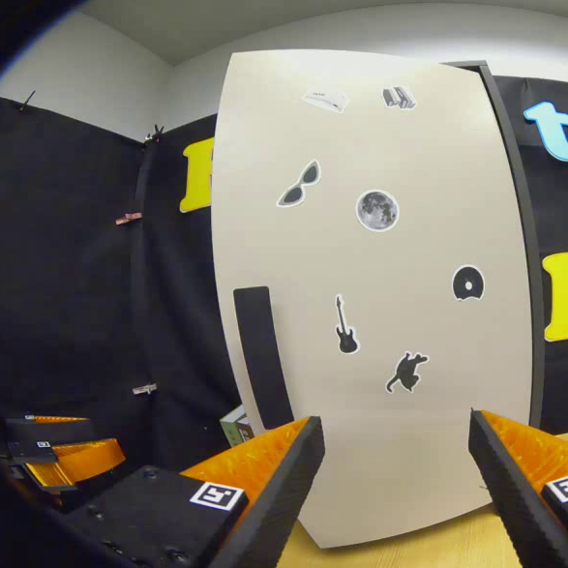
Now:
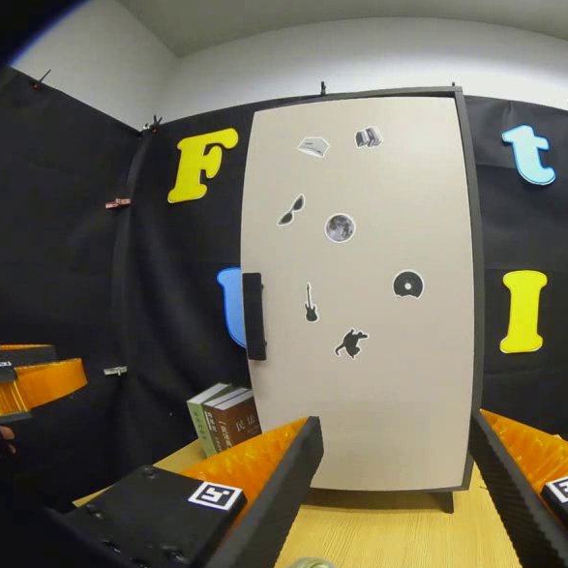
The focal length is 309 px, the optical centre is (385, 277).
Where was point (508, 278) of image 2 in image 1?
[547, 261]
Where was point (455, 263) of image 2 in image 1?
[508, 254]
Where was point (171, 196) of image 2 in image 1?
[183, 206]
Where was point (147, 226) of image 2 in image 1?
[162, 239]
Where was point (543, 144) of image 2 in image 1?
[566, 120]
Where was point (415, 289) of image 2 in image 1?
[476, 288]
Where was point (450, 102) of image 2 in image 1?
[475, 75]
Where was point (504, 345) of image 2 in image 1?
[549, 333]
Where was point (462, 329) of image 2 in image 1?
[521, 327]
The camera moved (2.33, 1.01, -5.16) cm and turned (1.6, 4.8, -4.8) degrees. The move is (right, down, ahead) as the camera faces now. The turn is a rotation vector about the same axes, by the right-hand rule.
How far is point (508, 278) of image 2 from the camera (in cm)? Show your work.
Same point in image 1: (547, 261)
Lens distortion: too large to triangulate
Depth by eye ≈ 87.5 cm
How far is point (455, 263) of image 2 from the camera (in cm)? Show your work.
Same point in image 1: (508, 254)
Lens distortion: too large to triangulate
Depth by eye ≈ 39.6 cm
